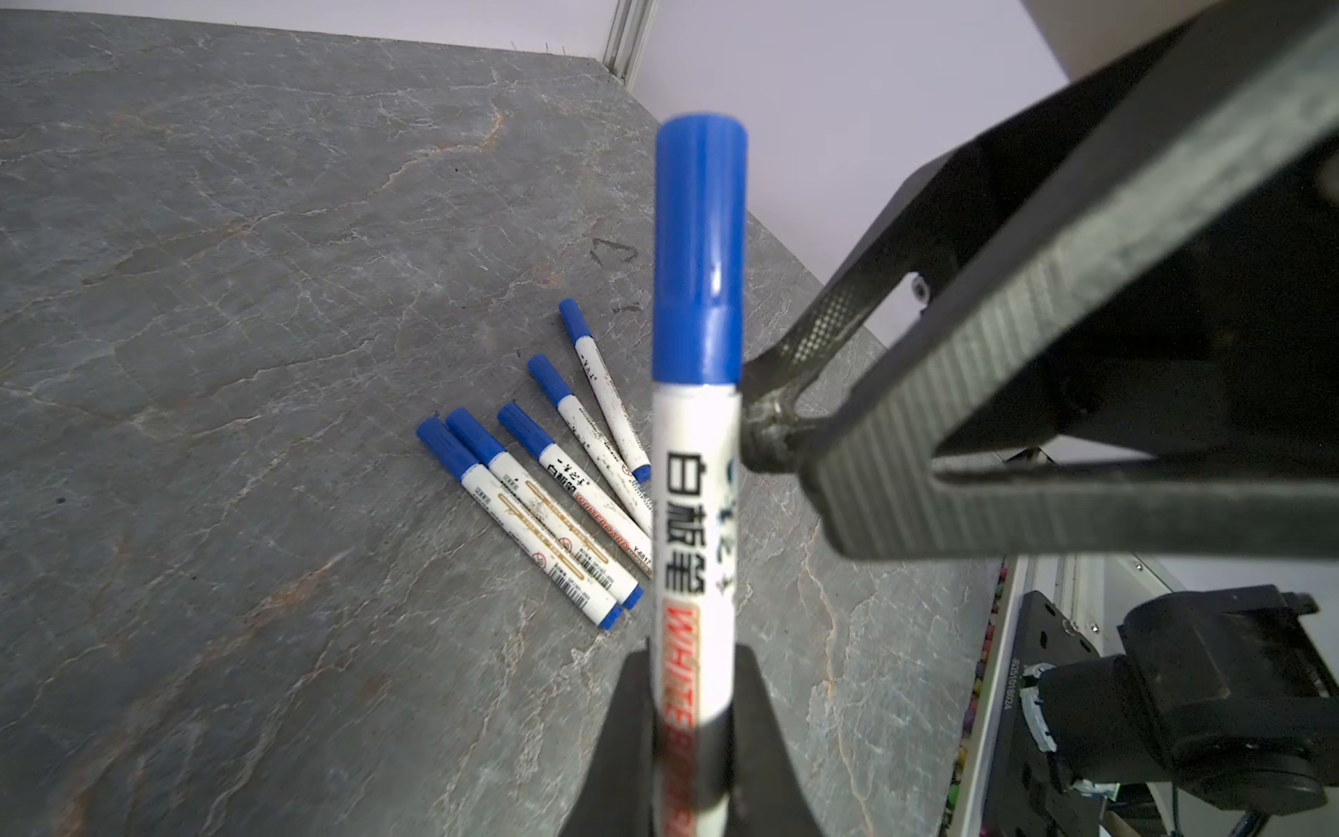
First claim: the glossy blue cap at pixel (467, 428) is nearer the camera than the blue pen cap at pixel (704, 141). Second claim: the blue pen cap at pixel (704, 141) is nearer the camera than the glossy blue cap at pixel (467, 428). Which is true, the second claim or the first claim? the second claim
If the glossy blue cap at pixel (467, 428) had been mistakenly moved to exactly where the blue pen cap at pixel (704, 141) is, which way would it need to go back in the image, right or left? left
If the frame were rotated by two half-turns, where would the blue pen cap at pixel (704, 141) sit relative to the glossy blue cap at pixel (467, 428), left or right? right
